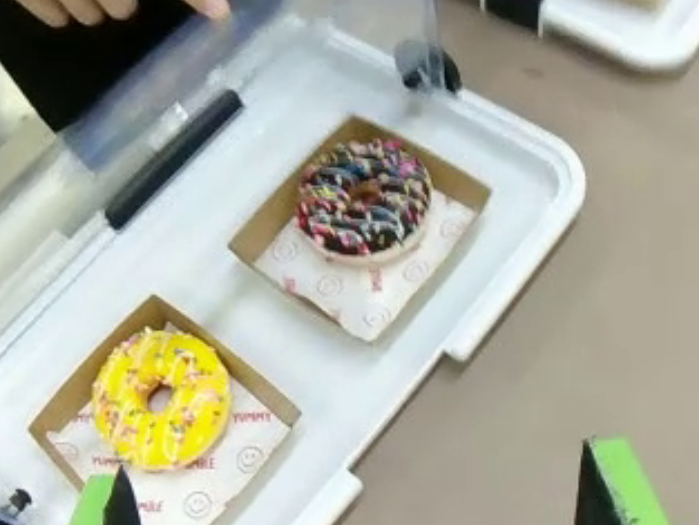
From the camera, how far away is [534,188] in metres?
0.577

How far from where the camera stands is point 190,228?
0.603 metres

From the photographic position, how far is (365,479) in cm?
50.4

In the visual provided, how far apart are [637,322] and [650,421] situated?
0.070 meters

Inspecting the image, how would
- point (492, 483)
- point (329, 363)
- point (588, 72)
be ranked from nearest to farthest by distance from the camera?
point (492, 483), point (329, 363), point (588, 72)

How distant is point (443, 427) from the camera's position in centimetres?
51.3

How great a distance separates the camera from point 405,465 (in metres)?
0.506

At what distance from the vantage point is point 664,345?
0.519 metres

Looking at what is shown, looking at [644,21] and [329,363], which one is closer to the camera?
[329,363]

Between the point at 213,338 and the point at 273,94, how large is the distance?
231 millimetres

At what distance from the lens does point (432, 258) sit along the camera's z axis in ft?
1.855

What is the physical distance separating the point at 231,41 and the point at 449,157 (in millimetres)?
226

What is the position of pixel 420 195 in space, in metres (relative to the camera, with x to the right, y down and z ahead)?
(0.049, -0.046, 0.551)

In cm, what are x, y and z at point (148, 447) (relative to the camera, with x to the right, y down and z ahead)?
(-12.7, 11.9, 49.6)

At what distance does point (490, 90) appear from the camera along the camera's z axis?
2.089 feet

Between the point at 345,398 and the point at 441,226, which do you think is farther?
the point at 441,226

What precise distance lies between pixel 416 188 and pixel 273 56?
0.163 metres

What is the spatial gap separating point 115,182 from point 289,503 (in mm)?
233

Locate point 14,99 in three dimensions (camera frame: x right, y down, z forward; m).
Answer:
(-0.891, -0.429, 1.992)

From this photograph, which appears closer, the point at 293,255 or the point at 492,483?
the point at 492,483

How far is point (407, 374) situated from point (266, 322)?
0.106m

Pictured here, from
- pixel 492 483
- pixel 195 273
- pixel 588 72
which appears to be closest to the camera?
pixel 492 483

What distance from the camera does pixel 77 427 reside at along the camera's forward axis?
1.727 feet
